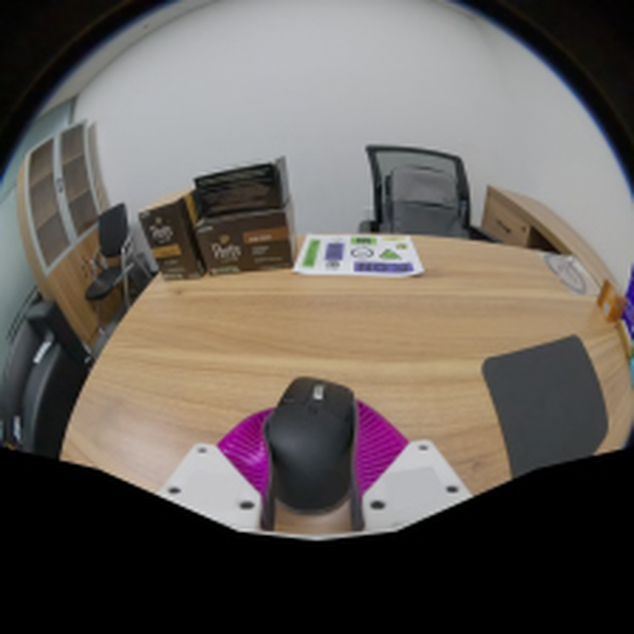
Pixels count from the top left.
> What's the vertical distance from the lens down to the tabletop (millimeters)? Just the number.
207
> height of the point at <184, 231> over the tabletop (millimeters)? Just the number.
93
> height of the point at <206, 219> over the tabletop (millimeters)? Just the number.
99
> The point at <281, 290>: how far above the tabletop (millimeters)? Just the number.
0
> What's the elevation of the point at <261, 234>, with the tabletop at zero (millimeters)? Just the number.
65
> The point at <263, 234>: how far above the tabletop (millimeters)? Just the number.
64
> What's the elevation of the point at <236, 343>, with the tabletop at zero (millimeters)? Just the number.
0
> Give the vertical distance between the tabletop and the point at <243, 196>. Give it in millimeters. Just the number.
124
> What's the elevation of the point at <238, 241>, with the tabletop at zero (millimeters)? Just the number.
58
